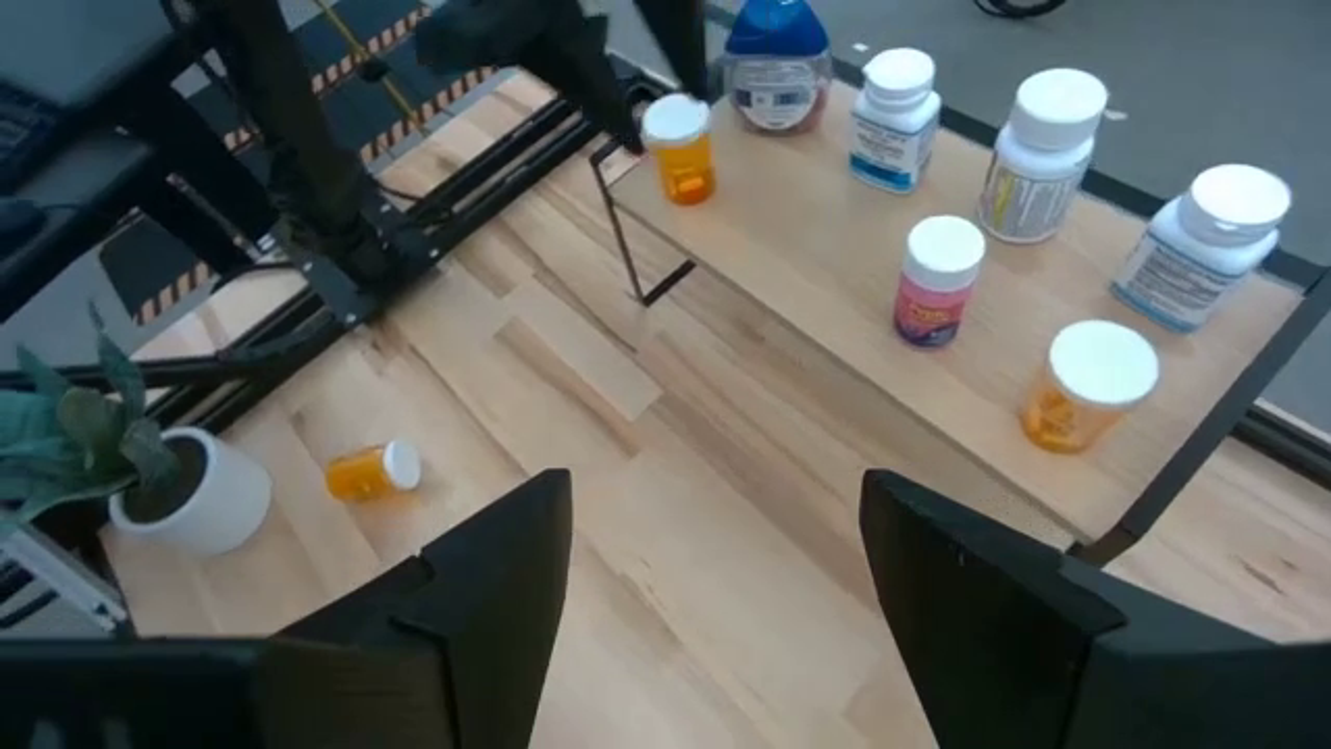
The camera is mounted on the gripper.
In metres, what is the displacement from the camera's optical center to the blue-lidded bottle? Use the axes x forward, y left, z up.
(0.457, -0.082, 0.217)
